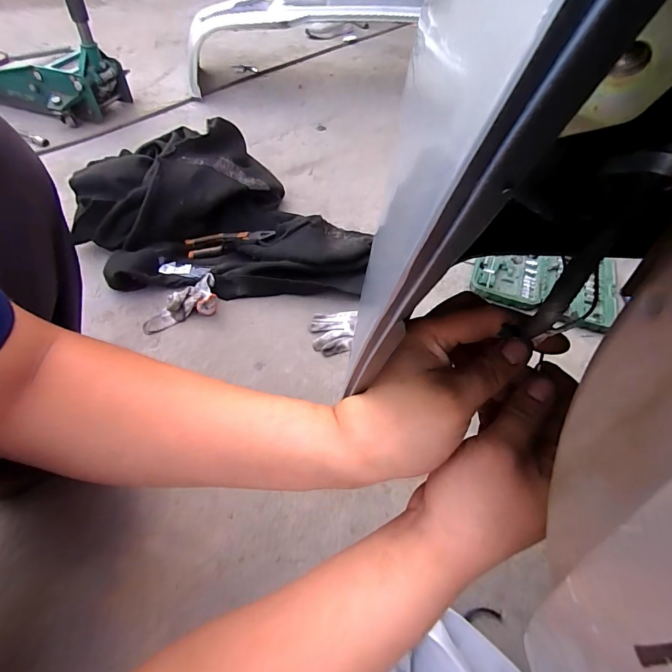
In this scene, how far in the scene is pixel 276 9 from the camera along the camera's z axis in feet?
4.555

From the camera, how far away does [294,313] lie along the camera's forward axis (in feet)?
2.793

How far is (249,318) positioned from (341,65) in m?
1.617

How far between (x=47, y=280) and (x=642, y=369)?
0.481 metres

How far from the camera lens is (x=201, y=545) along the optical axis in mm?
578

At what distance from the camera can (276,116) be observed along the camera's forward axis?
1482 millimetres

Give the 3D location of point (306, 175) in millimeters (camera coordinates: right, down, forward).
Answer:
(-91, -490, 1219)

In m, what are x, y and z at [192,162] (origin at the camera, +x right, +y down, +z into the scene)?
(-0.329, -0.396, 0.912)

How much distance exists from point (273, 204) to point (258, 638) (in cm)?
96.9

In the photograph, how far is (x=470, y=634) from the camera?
20.33 inches

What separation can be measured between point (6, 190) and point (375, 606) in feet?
1.463

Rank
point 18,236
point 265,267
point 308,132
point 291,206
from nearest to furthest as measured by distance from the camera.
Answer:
point 18,236 < point 265,267 < point 291,206 < point 308,132

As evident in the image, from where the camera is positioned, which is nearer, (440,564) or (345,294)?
(440,564)

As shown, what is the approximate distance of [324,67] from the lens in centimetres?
171.4

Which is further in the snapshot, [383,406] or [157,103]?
[157,103]

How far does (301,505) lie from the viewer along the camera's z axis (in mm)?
614

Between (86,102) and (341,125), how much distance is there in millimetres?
845

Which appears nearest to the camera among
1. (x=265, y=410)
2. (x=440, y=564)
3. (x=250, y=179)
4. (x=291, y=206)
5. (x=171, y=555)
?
(x=440, y=564)

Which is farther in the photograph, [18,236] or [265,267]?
[265,267]

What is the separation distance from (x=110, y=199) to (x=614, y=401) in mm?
991

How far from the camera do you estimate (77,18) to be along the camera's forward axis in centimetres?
114.8

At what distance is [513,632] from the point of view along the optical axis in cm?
52.7

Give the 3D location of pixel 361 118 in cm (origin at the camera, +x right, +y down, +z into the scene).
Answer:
(9.3, -78.5, 143.7)
